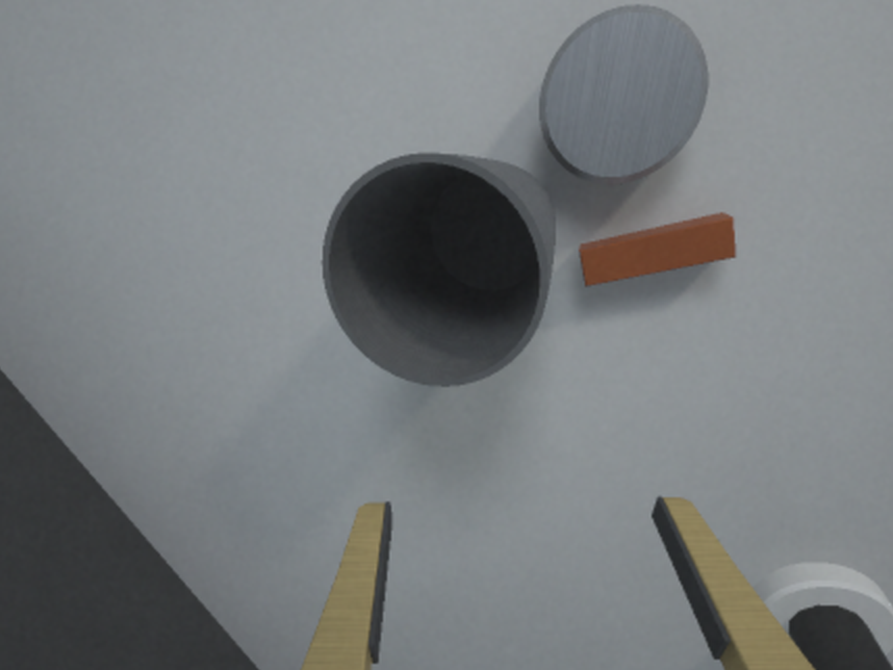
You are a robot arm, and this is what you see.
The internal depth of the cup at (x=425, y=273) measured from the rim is 14.0 cm.
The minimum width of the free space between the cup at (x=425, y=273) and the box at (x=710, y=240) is 1.5 cm.
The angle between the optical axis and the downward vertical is 25°.
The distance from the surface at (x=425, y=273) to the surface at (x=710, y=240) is 17.0 cm.
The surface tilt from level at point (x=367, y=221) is 89°.
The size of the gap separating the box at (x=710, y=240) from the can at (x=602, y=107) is 3.3 cm.
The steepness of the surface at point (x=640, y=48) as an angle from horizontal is 0°.
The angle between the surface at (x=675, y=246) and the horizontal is 0°.
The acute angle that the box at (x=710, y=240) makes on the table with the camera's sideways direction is 16°.
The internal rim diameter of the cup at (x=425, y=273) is 9.1 cm.
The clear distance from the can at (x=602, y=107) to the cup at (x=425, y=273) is 1.6 cm.
